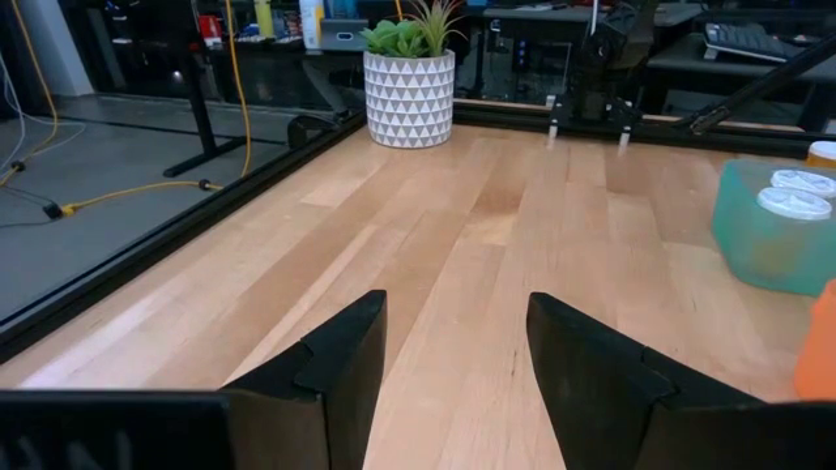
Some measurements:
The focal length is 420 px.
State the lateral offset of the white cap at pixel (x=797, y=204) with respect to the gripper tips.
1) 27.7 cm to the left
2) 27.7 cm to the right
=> 2
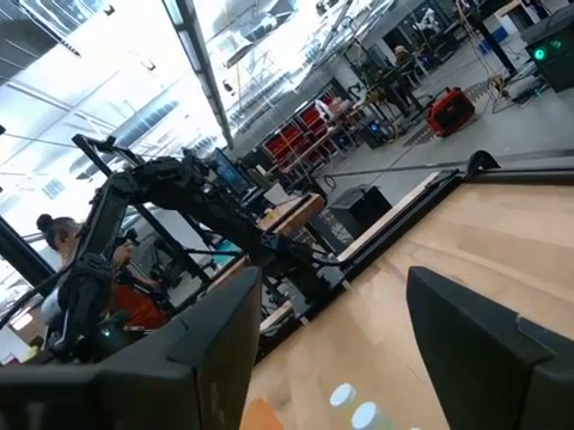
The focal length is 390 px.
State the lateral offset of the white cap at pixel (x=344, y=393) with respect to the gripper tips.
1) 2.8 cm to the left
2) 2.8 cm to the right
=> 2
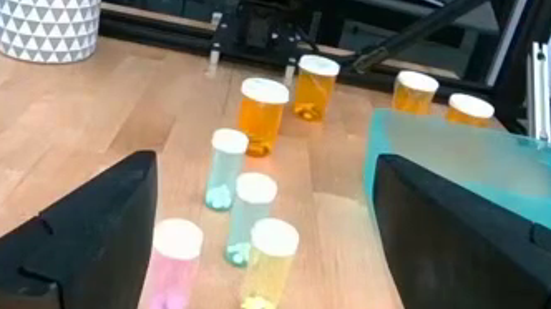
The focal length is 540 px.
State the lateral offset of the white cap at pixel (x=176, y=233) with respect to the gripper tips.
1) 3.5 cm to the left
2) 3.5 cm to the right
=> 1
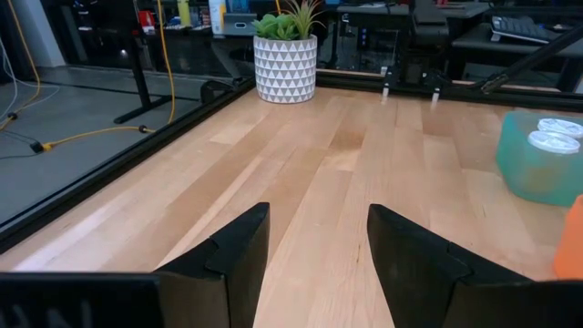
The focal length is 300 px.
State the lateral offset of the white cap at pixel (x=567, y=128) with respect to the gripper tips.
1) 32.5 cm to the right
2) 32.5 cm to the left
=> 1
